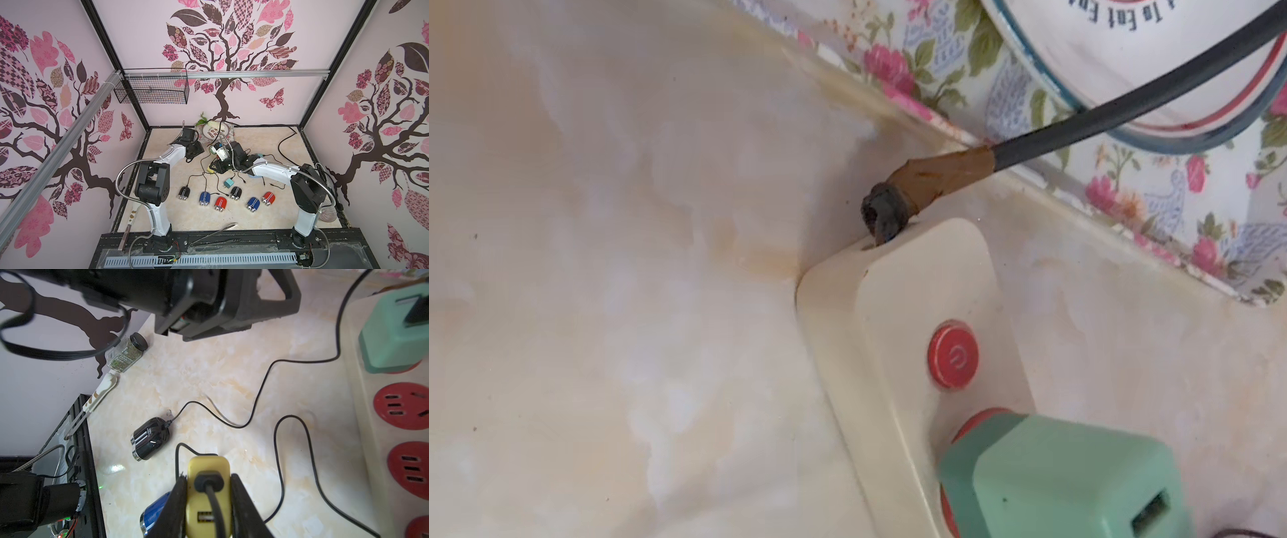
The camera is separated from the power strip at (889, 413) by 17.3 cm.
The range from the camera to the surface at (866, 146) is 20.4 cm.
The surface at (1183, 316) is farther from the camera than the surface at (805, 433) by 10.8 cm.
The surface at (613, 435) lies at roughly 15.4 cm from the camera.
